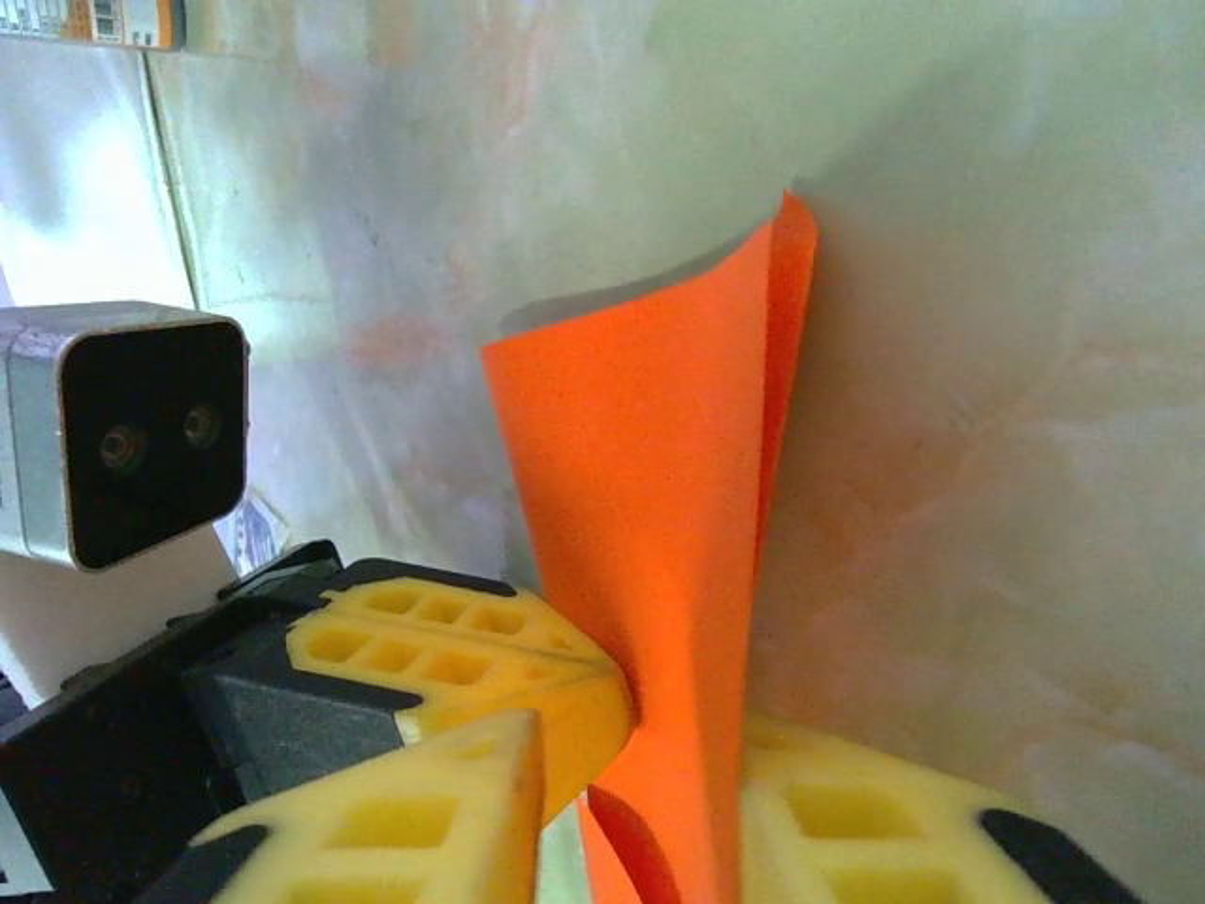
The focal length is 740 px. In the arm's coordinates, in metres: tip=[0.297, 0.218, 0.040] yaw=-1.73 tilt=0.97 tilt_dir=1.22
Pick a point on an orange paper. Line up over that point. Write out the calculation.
Orange paper: pixel (642, 409)
Where the gripper would land: (778, 664)
Error right in the image: about -0.021 m
Error up in the image: about 0.036 m
Image right, in the arm's axes = (cos(yaw), sin(yaw)) = (cos(-1.73), sin(-1.73)) = (-0.159, -0.987)
Image up, in the arm's axes = (-sin(yaw), cos(yaw)) = (0.987, -0.159)
Move = error right * image right + error up * image up = -0.021 * (-0.159, -0.987) + 0.036 * (0.987, -0.159) = (0.039, 0.015) m
Goal = tip + move = (0.297, 0.218) + (0.039, 0.015) = (0.336, 0.233) m
Distance to move = sqrt(0.039^2 + 0.015^2) = 0.042 m
Already lined up (within 0.02 m)? 0.042 >= 0.02, so no
